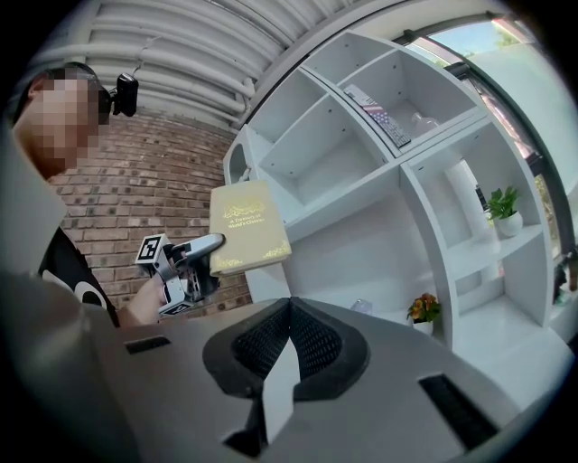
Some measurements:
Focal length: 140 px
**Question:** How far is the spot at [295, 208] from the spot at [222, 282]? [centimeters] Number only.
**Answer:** 53.2

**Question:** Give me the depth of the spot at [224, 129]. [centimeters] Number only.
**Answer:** 109.4

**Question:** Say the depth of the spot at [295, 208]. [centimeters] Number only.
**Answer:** 62.2

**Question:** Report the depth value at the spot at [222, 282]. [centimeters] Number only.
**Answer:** 64.5

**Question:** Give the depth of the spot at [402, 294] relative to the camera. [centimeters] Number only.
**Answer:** 42.4

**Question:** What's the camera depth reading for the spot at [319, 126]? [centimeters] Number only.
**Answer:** 43.3

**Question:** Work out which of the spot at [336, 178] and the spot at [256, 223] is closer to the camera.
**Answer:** spot at [256, 223]

